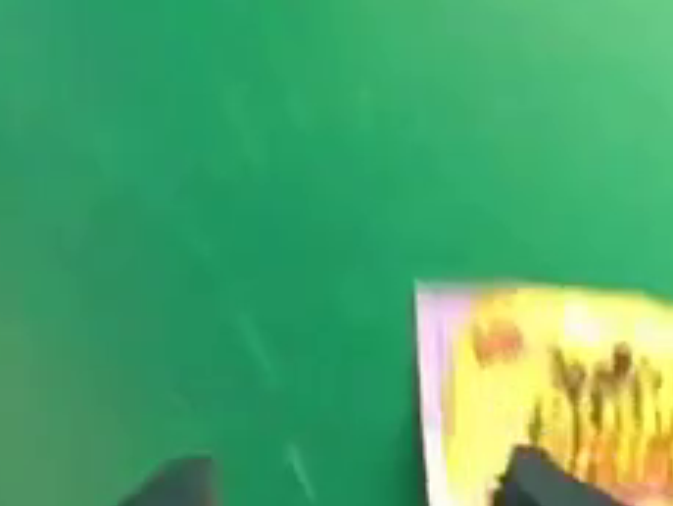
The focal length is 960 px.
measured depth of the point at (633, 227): 242 millimetres
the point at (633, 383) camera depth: 219 millimetres
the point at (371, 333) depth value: 225 millimetres
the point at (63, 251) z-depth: 223 millimetres
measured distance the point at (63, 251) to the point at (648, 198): 144 millimetres
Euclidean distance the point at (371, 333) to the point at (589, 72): 92 millimetres
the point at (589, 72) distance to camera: 256 millimetres
